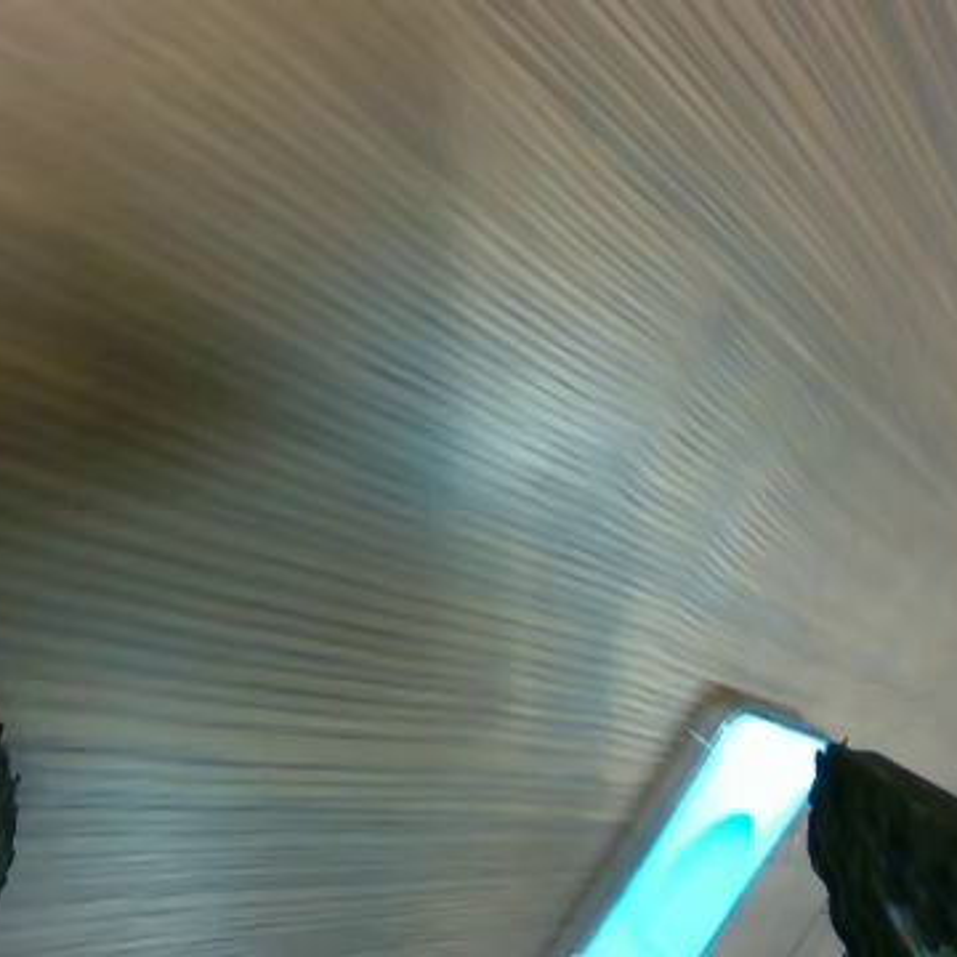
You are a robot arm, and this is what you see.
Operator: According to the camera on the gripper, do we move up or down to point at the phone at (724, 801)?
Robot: down
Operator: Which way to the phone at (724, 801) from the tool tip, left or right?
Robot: right
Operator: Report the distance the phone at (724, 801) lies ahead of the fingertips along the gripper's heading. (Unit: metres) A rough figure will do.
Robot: 0.08
